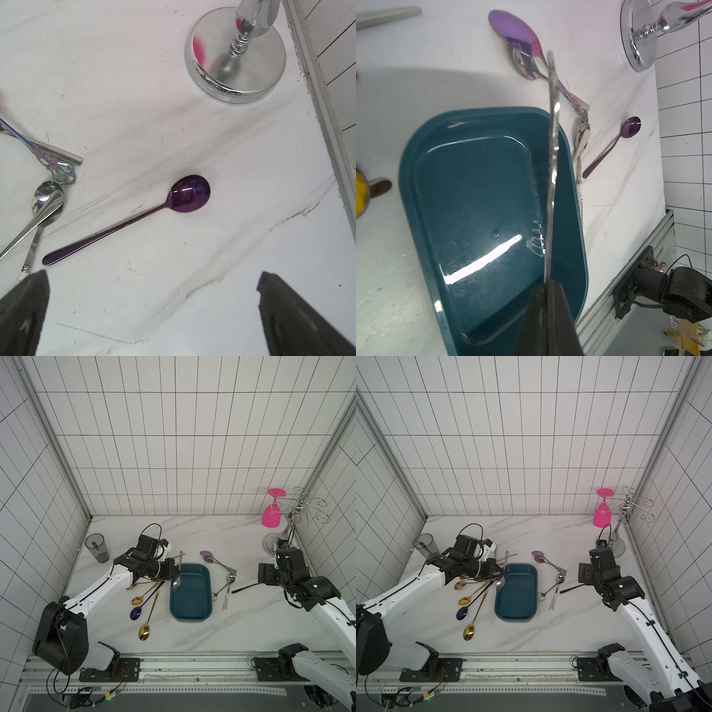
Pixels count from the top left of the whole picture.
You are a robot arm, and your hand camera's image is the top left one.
Question: hand lined up w/ the dark purple spoon located at x=189, y=192 to within 2 inches? Answer in JSON.
Answer: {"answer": false}

Question: How far forward along the tool axis does the dark purple spoon located at x=189, y=192 sit relative to the gripper's fingertips in inches? Answer in JSON.
Answer: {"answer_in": 6.6}

